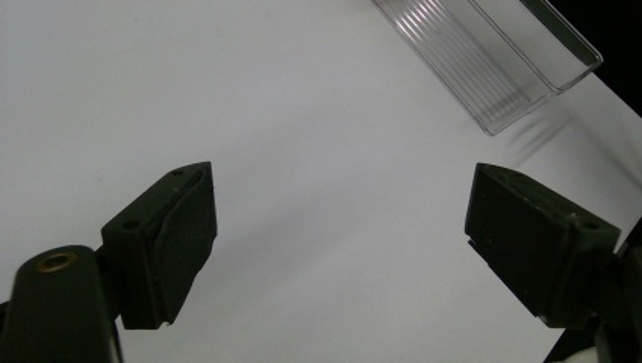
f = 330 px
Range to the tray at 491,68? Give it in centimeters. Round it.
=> The camera is 37 cm from the tray at 491,68.
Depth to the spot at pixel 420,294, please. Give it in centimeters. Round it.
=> Roughly 23 cm.
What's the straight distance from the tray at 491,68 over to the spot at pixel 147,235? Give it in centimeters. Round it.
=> It's about 40 cm.
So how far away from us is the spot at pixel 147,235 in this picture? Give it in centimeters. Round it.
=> Roughly 7 cm from the viewpoint.
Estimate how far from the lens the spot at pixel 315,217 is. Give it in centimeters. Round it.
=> The depth is 24 cm.
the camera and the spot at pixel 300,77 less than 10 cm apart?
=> no
